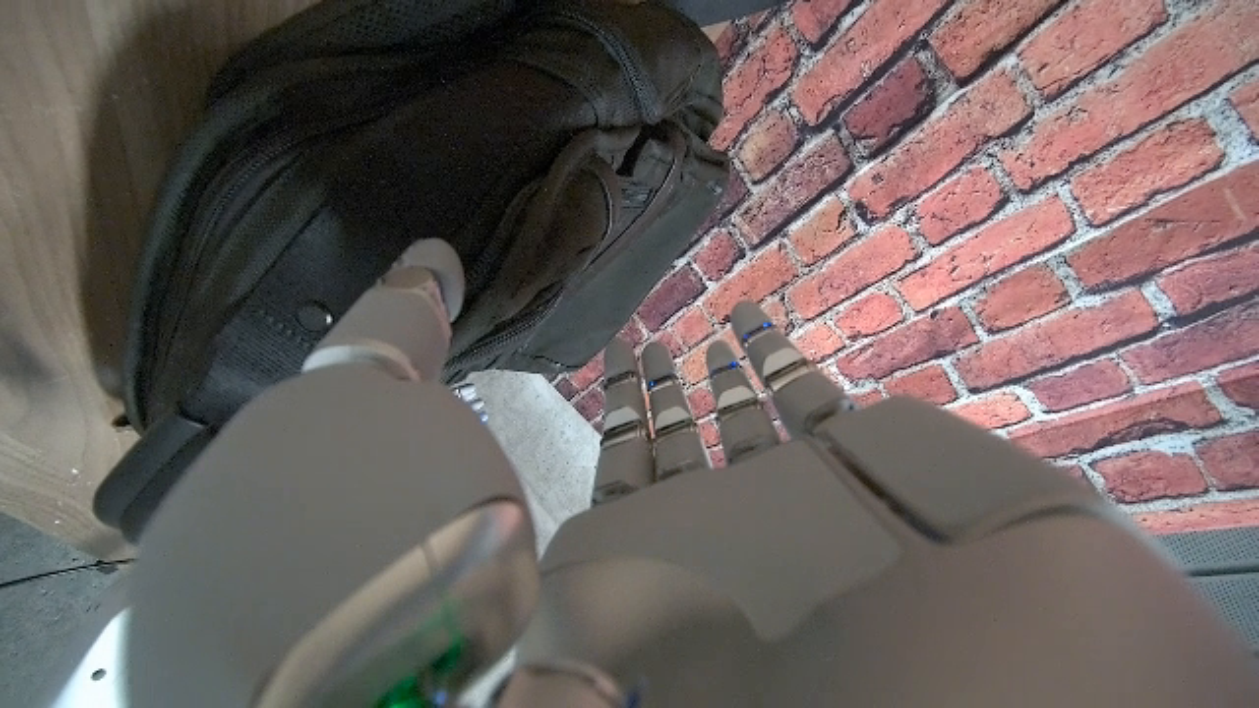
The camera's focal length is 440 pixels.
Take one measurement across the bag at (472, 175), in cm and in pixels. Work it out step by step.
Real size ≈ 37.3 cm
Edges: (134, 305), (719, 81)
Apparent size = sqrt((719 - 134)^2 + (305 - 81)^2) = 626 px
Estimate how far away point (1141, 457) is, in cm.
54.9
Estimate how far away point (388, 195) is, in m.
0.177
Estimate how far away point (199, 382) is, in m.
0.168
